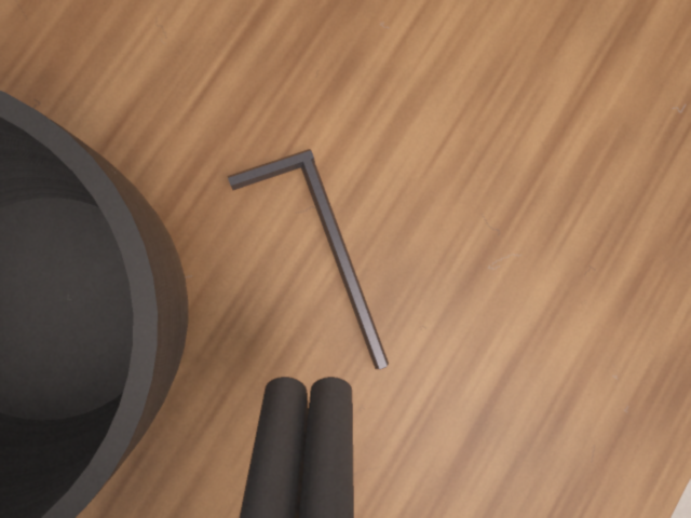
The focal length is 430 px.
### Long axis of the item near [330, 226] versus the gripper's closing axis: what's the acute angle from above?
About 70°.

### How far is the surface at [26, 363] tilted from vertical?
About 90°.

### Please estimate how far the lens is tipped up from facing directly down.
About 7°.

